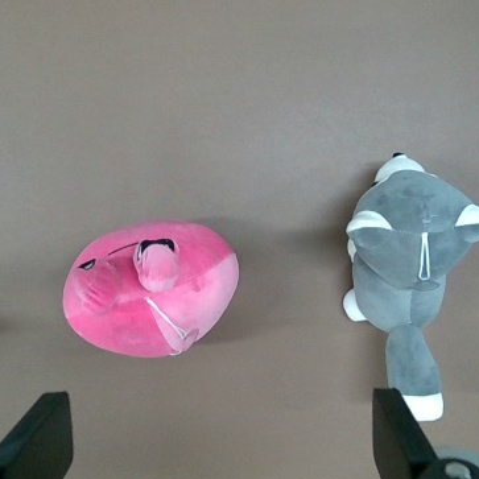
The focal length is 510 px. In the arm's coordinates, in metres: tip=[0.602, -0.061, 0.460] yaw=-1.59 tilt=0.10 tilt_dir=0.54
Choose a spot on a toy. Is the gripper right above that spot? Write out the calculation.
Toy: at (152, 284)
Spot straight below the gripper: (264, 250)
Gap right in the image: about -0.095 m
Gap up in the image: about -0.011 m
Image right, in the arm's axes = (cos(yaw), sin(yaw)) = (cos(-1.59), sin(-1.59)) = (-0.019, -1.000)
Image up, in the arm's axes = (-sin(yaw), cos(yaw)) = (1.000, -0.019)
Move = gap right * image right + gap up * image up = -0.095 * (-0.019, -1.000) + (-0.011) * (1.000, -0.019) = (-0.009, 0.095) m
Goal = tip + move = (0.602, -0.061) + (-0.009, 0.095) = (0.593, 0.034) m
Length of the move = sqrt((-0.009)^2 + 0.095^2) = 0.095 m
Lined up (within 0.02 m)? 0.095 >= 0.02, so no
